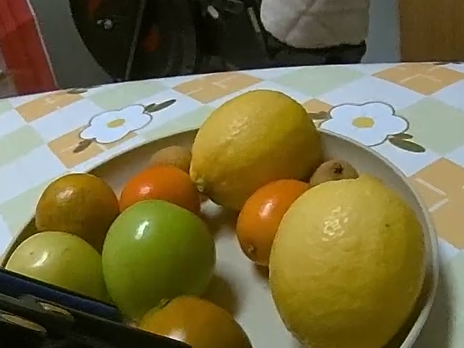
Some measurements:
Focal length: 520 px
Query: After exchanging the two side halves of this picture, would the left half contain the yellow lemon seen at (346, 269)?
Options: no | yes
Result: yes
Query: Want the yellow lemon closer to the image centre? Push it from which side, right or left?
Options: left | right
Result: right
